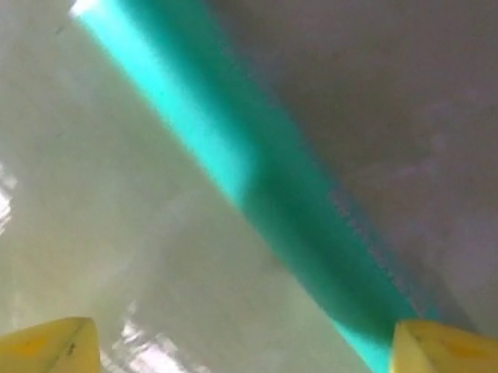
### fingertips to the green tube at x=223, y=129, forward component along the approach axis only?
0.7 cm.

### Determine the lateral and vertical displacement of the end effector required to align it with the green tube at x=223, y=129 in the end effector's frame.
0.3 cm left, 3.0 cm up.

